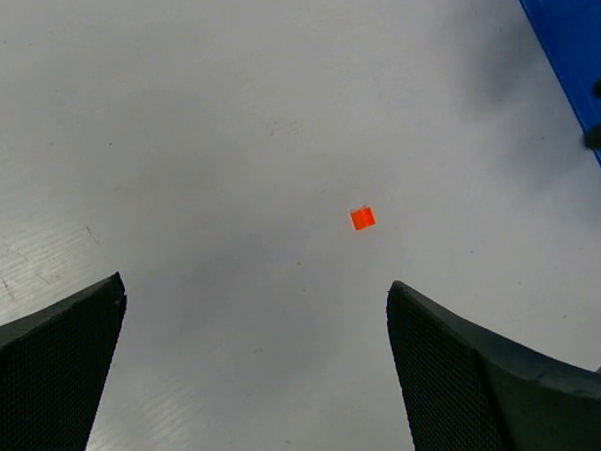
Prompt: In the actual world, the spot at pixel [290, 319] is how far from the spot at pixel [329, 116], in cm?
Response: approx. 17.8 centimeters

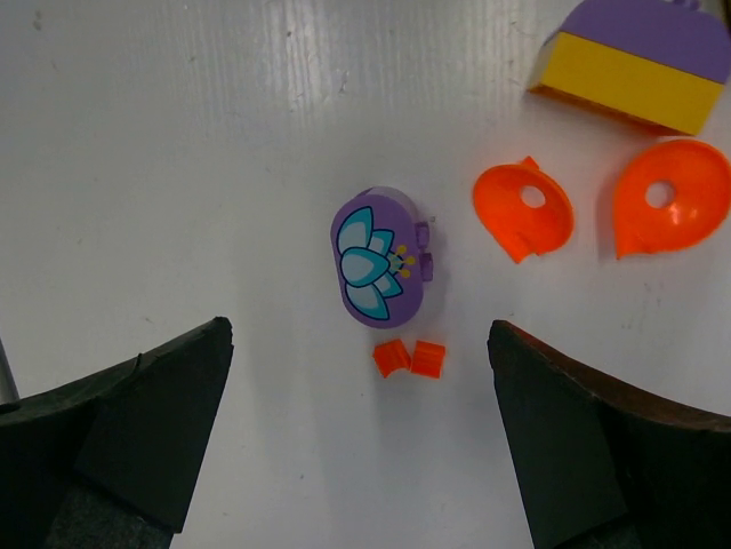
Prompt: In the actual world, the spot at pixel [672, 97] is how far from the spot at pixel [241, 394], in cm?
Response: approx. 26.1 centimeters

